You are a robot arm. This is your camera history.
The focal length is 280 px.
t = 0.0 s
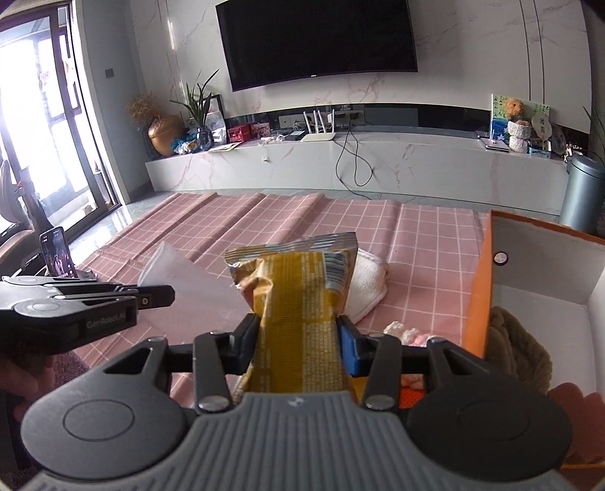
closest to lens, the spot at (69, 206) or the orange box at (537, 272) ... the orange box at (537, 272)
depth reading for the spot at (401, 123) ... 153 cm
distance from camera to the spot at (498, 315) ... 24 cm
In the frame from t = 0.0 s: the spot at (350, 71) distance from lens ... 136 cm
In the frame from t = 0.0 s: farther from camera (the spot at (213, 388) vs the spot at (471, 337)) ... the spot at (471, 337)
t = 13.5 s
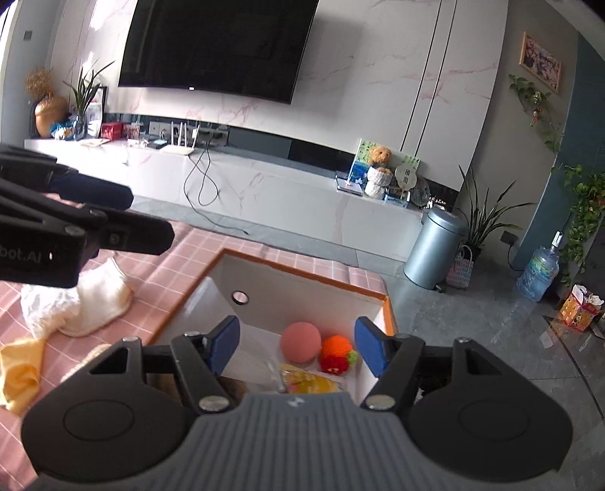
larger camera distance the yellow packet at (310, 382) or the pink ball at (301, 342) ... the pink ball
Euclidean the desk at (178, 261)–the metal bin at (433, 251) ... 129 cm
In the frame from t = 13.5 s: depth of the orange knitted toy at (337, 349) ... 35 cm
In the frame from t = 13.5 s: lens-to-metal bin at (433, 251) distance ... 138 cm
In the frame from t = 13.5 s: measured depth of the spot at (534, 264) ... 167 cm
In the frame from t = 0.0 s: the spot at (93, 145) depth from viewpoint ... 208 cm
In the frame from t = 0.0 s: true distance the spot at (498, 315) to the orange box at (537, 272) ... 14 cm
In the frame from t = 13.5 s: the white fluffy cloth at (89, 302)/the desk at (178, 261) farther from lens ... the desk
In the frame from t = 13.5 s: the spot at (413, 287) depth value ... 146 cm
